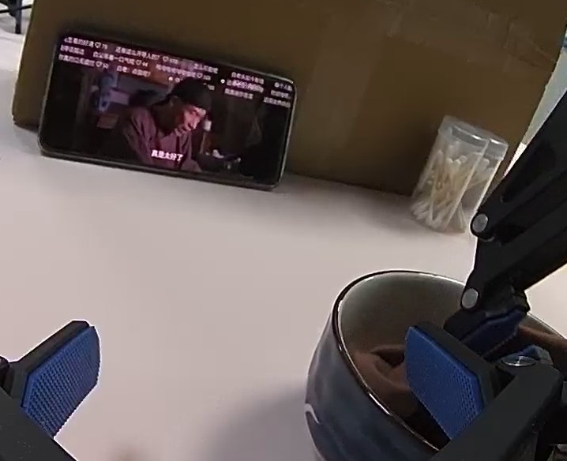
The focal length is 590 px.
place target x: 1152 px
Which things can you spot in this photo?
Phone, cardboard, cotton swabs, bowl, brown cloth-like item, robot grippers, table
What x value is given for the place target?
The place target's x value is 1152 px.
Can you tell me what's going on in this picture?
Black robot grippers with blue pads are at a dark blue bowl holding something brown, on a pale table with a phone playing a video and a clear container of cotton swabs against some cardboard.
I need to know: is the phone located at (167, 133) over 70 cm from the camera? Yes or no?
no
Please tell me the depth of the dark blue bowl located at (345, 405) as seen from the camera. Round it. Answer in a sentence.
The z-distance from the camera to the dark blue bowl located at (345, 405) is 16 cm.
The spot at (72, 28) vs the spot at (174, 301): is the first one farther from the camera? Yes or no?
yes
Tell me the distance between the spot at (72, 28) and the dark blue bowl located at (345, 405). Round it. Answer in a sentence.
The actual distance between the spot at (72, 28) and the dark blue bowl located at (345, 405) is close to 28 cm.
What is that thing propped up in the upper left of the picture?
It's a phone showing a video with Chinese text on it.
